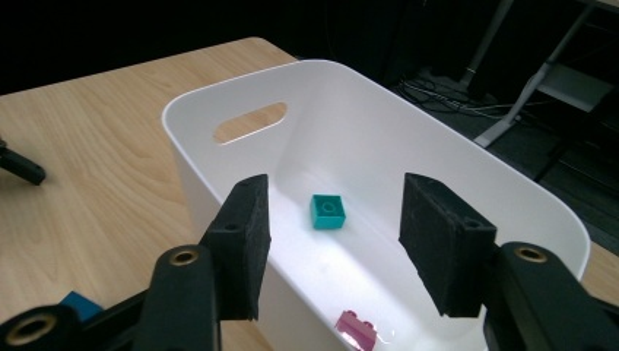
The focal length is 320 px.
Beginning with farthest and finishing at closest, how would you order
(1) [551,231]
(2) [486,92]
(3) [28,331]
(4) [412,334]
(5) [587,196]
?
(2) [486,92]
(5) [587,196]
(4) [412,334]
(1) [551,231]
(3) [28,331]

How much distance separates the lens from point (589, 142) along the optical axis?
1797mm

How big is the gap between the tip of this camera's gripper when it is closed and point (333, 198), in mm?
235

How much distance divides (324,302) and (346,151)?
0.501 feet

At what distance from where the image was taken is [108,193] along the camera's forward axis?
1.116ft

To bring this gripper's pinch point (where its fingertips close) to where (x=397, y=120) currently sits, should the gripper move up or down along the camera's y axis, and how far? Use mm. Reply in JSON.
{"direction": "up", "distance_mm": 58}

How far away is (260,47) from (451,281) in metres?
0.636

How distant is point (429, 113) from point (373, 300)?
1700mm

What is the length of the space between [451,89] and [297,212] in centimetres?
200.9

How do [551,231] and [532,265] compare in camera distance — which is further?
[551,231]

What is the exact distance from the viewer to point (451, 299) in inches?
2.89

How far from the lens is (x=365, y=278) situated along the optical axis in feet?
1.016

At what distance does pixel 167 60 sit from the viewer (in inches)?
21.42

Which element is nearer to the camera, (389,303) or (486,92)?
(389,303)

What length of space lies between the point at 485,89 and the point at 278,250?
2.076 m

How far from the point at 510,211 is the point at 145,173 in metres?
0.367

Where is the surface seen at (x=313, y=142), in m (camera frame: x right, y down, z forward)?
(0.005, -0.038, 0.356)

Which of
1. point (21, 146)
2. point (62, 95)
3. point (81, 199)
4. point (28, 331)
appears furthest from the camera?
point (62, 95)

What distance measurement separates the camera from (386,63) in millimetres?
1576

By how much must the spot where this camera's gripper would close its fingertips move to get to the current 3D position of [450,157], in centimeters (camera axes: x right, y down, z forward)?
(10.7, -2.4, 14.6)

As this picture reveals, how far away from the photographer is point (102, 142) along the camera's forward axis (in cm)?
39.1

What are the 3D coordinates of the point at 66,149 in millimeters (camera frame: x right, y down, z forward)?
(-289, -32, 375)

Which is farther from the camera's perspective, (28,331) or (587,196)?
(587,196)

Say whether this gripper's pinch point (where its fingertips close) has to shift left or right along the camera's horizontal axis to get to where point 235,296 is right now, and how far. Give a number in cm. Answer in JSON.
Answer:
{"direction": "left", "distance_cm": 2.5}

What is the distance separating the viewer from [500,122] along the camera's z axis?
5.786 ft

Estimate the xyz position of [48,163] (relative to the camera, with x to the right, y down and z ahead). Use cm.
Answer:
(-29.5, -1.5, 35.7)

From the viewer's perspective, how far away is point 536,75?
5.219 feet
